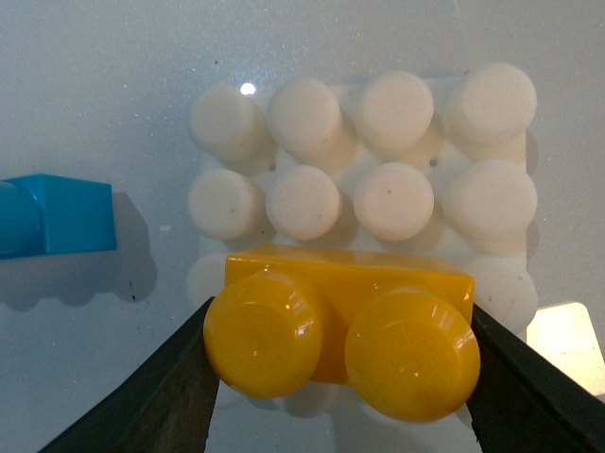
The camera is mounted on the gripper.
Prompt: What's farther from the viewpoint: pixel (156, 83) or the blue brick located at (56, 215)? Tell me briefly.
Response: Probably pixel (156, 83).

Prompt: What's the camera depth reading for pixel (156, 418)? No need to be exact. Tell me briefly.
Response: Looks like 6 cm.

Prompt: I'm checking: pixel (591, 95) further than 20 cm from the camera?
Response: No.

